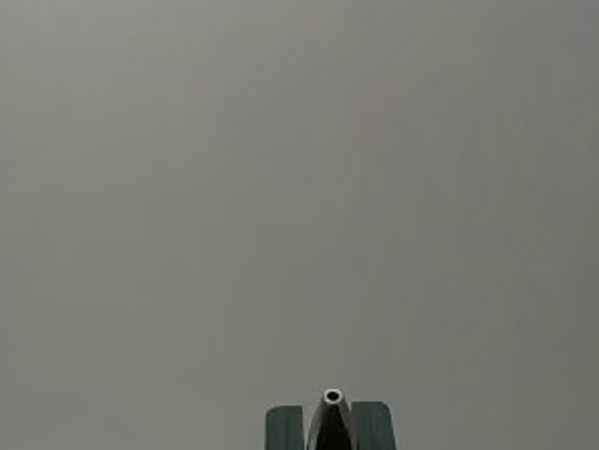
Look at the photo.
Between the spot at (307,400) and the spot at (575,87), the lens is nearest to the spot at (575,87).
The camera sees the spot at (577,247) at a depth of 40 cm.
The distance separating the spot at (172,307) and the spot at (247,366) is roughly 7 cm.
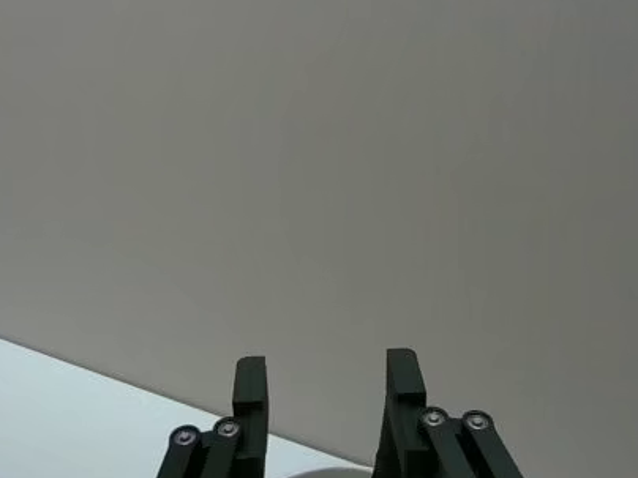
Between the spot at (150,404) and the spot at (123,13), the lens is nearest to the spot at (123,13).
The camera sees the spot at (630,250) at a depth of 30 cm.
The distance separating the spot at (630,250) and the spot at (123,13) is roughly 32 cm.
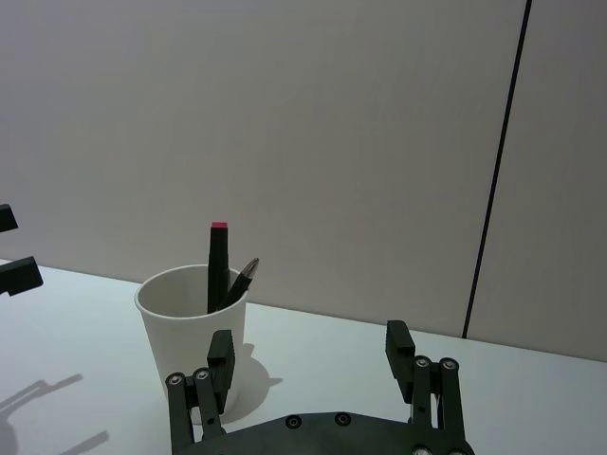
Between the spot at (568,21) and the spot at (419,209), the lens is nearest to the spot at (568,21).
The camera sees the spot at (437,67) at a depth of 34 cm.
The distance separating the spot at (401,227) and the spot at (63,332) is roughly 40 cm.
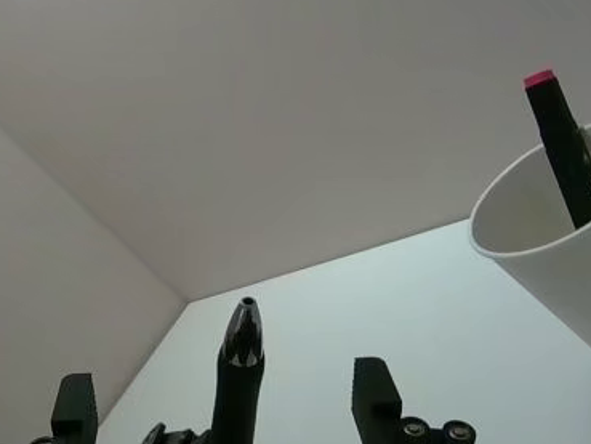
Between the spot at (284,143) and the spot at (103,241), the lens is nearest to the spot at (284,143).
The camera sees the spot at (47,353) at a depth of 78 cm.
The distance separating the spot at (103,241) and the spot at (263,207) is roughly 29 cm.
